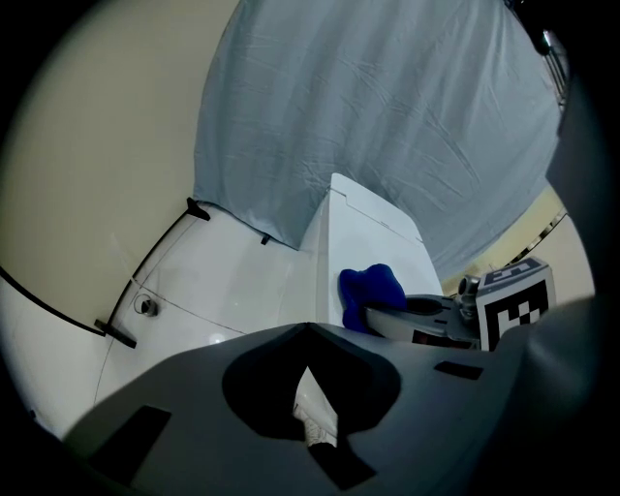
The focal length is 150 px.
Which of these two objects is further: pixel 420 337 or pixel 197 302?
pixel 197 302

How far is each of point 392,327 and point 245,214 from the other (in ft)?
2.508

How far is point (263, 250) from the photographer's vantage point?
69.2 centimetres

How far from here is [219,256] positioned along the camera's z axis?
58.4 cm

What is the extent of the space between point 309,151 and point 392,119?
33.9 centimetres

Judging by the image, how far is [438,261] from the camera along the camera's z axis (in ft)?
2.267

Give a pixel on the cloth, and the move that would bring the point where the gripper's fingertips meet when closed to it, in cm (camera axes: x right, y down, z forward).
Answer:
[370, 292], offset (6.7, 0.7, 6.1)

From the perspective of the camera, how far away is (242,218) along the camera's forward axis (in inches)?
28.76

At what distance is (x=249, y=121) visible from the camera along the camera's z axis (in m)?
0.469

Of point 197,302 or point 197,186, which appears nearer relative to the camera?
point 197,302

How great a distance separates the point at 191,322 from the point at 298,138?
781 millimetres

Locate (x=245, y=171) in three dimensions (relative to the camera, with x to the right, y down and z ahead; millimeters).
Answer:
(-297, -329, 593)

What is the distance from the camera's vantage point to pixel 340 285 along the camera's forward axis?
0.645 ft

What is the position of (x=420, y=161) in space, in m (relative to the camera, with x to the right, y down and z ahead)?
(0.436, -0.330, 0.453)

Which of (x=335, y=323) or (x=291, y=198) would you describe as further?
(x=291, y=198)

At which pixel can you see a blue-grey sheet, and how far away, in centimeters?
[387, 117], 39.5 centimeters

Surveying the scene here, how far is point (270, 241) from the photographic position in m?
0.743

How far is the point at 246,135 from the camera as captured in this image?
0.502m

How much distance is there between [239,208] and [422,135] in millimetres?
881
